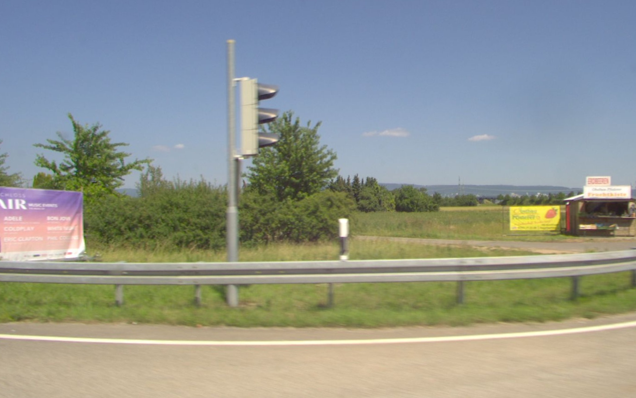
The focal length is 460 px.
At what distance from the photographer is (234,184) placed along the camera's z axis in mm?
7160

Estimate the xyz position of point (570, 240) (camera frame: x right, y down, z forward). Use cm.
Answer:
(1336, 210, 2329)

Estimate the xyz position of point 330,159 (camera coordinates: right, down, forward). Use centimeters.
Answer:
(64, -179, 2155)

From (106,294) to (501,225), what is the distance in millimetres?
33432

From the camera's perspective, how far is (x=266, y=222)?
64.8 ft

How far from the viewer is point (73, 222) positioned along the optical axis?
12547mm

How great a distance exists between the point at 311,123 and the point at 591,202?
55.6 feet

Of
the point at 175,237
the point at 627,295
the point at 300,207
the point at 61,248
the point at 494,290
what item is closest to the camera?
the point at 627,295

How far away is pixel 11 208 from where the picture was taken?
11342 mm

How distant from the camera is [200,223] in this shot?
1918 cm

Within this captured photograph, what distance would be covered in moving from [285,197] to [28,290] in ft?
45.5

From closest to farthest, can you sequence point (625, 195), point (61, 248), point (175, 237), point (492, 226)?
point (61, 248) → point (175, 237) → point (625, 195) → point (492, 226)

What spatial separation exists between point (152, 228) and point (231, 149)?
46.6 ft

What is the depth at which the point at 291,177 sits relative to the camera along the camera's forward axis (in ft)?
76.0

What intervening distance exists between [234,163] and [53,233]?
24.5 ft

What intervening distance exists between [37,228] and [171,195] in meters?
9.32

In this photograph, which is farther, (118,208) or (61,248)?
(118,208)

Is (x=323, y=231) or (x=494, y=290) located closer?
(x=494, y=290)

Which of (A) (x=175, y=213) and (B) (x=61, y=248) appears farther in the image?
(A) (x=175, y=213)

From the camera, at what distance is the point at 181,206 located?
20368 millimetres

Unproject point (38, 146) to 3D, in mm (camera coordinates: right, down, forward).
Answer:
(-12549, -2292, 21331)

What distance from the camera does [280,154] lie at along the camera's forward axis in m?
21.0

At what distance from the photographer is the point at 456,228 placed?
107 ft
